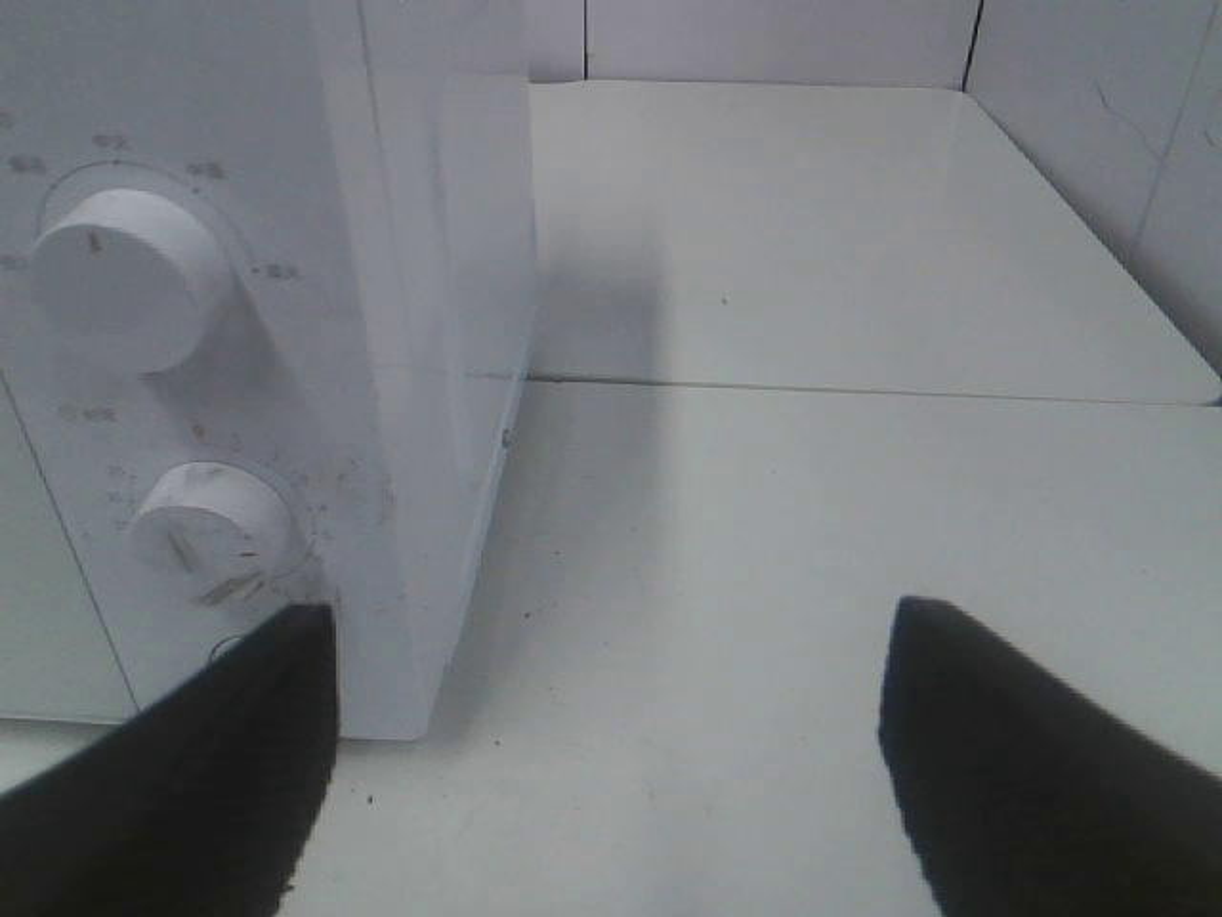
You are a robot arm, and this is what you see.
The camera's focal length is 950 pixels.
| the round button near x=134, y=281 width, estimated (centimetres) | 4.0 |
